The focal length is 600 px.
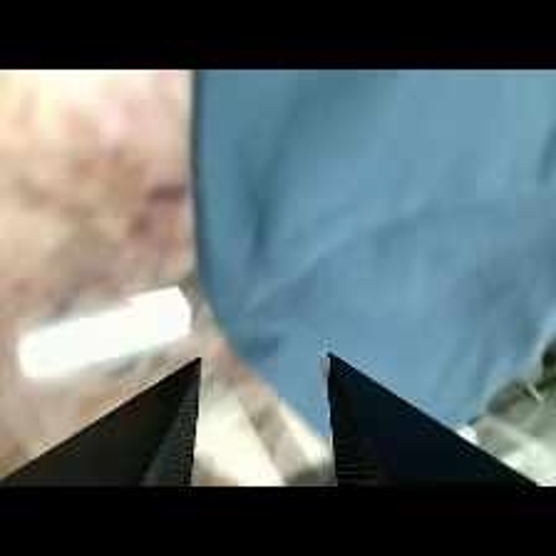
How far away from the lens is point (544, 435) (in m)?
0.474
